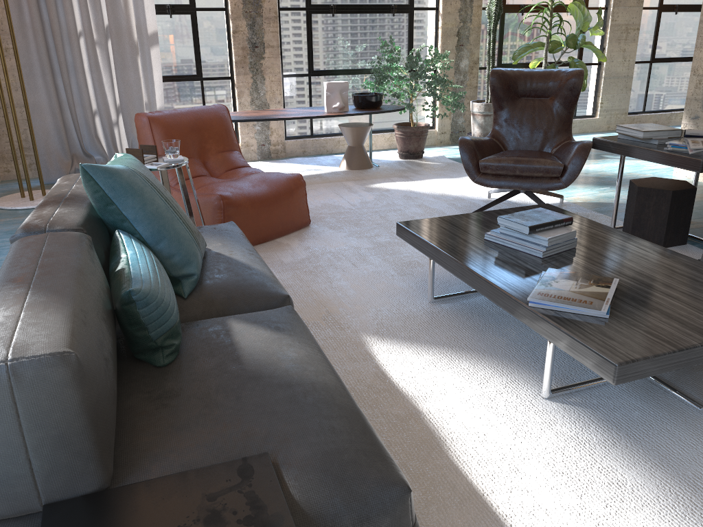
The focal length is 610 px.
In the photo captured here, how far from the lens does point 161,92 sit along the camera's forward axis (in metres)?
5.56

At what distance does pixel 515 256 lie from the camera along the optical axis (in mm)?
2521

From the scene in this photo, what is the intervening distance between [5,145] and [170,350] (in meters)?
4.82

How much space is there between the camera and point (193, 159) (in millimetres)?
3891

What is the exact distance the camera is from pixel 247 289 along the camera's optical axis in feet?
6.86

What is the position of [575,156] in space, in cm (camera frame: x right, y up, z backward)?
(137, 65, -371)

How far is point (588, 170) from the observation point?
18.2 feet

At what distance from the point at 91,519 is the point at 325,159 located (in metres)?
5.32

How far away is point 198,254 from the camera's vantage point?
2.12 metres

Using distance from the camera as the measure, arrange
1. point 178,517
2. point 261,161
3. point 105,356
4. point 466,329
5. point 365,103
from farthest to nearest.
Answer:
1. point 261,161
2. point 365,103
3. point 466,329
4. point 105,356
5. point 178,517

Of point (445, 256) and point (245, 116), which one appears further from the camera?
point (245, 116)

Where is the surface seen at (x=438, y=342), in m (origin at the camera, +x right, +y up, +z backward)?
(0.35, -0.32, -2.47)

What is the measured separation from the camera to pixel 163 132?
3.75m

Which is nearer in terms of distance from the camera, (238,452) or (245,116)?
(238,452)

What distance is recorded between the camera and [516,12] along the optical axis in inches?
268

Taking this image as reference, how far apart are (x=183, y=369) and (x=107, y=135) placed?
14.5 feet

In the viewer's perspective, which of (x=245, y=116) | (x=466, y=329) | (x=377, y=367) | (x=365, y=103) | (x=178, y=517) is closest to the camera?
(x=178, y=517)

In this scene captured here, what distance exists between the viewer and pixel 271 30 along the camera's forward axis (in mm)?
5898

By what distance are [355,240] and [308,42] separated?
3.23 metres

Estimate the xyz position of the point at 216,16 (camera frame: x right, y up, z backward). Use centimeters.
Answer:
(-128, 234, -577)

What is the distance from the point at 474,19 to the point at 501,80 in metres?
2.60

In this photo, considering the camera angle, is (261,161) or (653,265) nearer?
(653,265)

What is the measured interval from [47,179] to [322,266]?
3.32 m
